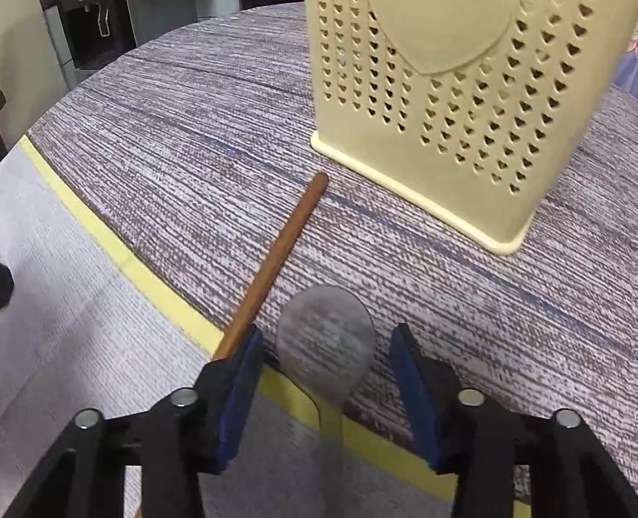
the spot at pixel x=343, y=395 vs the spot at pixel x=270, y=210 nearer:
the spot at pixel x=343, y=395
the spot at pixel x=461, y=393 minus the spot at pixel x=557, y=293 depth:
-59 mm
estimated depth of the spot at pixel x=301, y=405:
115 mm
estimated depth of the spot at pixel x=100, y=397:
113 mm
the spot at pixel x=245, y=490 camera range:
96 mm
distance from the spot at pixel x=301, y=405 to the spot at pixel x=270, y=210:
94 mm
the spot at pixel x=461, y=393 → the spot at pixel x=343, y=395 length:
51 mm
